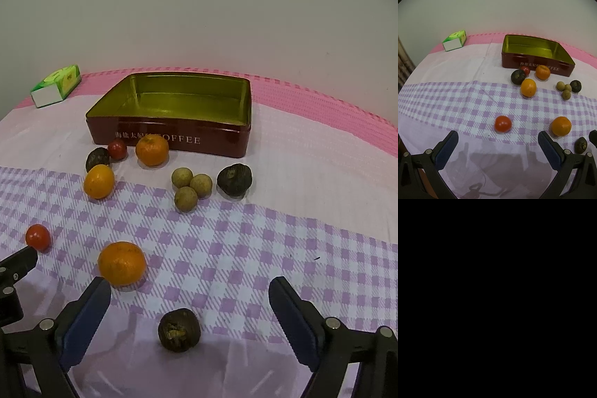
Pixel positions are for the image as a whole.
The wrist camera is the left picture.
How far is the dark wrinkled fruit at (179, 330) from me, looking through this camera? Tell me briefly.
The depth is 141 millimeters.
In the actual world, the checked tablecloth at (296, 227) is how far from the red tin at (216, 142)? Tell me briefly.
Around 140 millimeters, point to point.
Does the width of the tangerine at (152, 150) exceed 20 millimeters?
Yes
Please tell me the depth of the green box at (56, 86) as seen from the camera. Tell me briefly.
373 millimeters or so.
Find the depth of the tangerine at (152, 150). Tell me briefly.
Its depth is about 241 millimeters.
